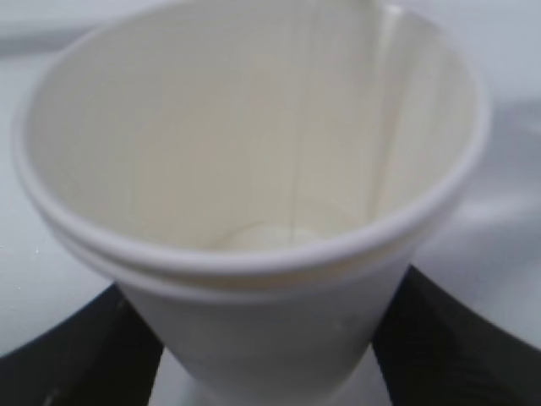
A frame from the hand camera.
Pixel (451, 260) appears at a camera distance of 17.6 cm.
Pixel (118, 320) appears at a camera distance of 8.1 cm.
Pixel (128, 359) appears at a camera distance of 8.6 cm.
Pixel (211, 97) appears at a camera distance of 10.4 cm.
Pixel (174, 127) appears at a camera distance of 10.1 cm.
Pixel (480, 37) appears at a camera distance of 37.0 cm.
